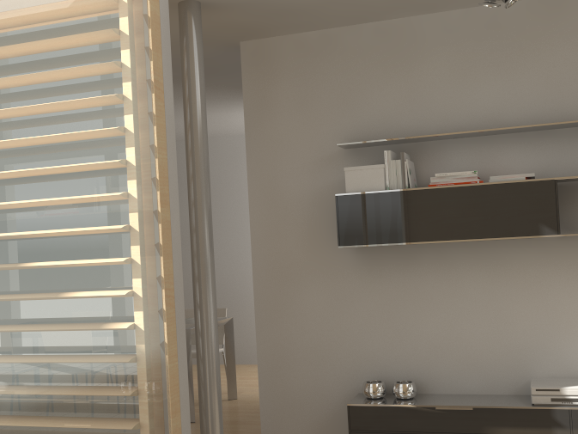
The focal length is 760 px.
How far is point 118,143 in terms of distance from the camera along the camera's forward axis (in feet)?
10.8

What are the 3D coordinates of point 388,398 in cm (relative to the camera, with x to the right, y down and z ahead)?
(58, 105, 443)

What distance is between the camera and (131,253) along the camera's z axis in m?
3.33

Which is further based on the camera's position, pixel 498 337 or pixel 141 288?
pixel 498 337

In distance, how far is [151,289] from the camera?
3483 mm

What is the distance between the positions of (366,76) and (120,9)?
1.75 meters

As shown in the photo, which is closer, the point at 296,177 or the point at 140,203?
the point at 140,203

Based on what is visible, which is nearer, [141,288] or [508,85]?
[141,288]

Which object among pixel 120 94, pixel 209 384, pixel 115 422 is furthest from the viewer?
pixel 209 384

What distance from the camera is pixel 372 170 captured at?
14.2 feet

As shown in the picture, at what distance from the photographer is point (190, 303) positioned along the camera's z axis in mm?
9153

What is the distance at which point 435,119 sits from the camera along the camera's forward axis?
4.51 m

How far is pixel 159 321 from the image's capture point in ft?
11.6

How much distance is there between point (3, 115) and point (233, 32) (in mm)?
2322

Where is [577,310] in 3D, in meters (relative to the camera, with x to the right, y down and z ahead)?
(1.60, 0.52, 4.24)

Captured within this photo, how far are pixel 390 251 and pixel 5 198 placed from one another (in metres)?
2.57

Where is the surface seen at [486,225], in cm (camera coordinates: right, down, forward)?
(106, 5, 411)

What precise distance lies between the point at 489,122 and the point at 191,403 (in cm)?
327

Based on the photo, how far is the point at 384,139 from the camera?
4397 millimetres

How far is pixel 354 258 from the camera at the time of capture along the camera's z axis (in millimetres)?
4644

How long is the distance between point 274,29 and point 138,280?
2.01 meters

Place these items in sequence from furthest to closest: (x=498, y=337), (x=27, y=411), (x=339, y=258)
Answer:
1. (x=339, y=258)
2. (x=498, y=337)
3. (x=27, y=411)

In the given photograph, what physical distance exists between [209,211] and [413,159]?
1316mm
